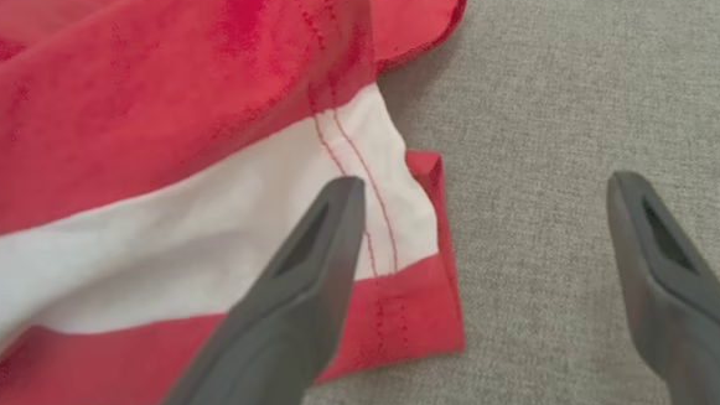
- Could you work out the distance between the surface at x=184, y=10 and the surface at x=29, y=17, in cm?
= 6.8
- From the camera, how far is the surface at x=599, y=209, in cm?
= 15.5
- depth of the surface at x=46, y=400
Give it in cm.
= 15.1
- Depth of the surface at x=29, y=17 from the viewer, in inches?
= 7.2
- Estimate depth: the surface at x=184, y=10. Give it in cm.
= 13.7
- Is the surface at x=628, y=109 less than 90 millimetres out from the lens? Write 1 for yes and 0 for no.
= 0
